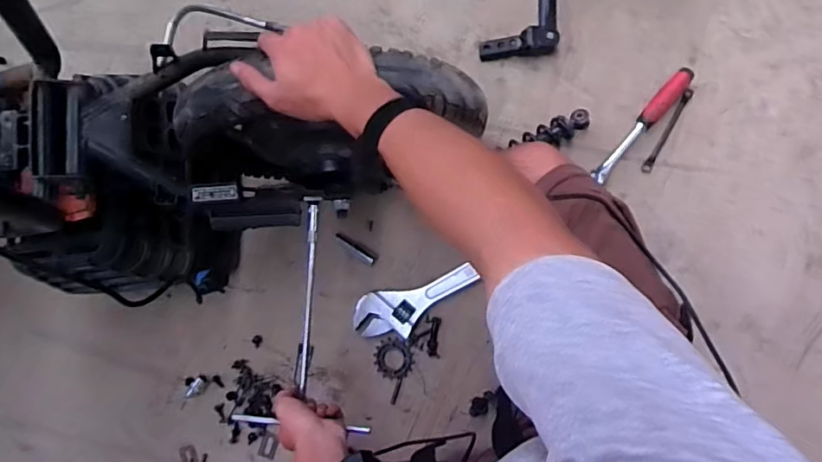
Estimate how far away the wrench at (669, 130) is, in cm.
83.3
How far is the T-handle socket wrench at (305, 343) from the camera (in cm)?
69.4
